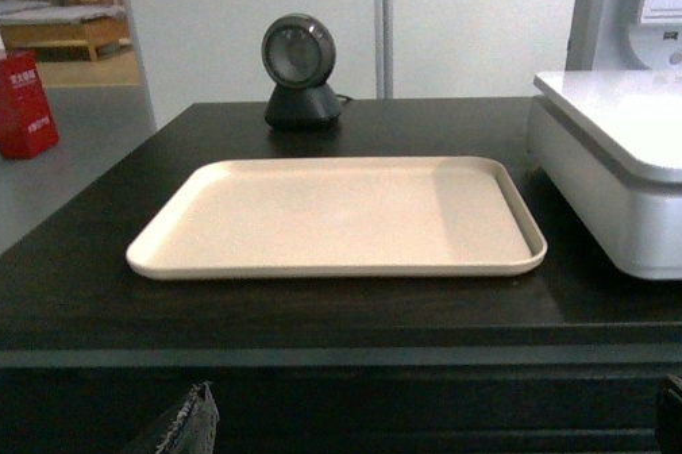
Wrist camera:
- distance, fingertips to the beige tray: 37.2 centimeters
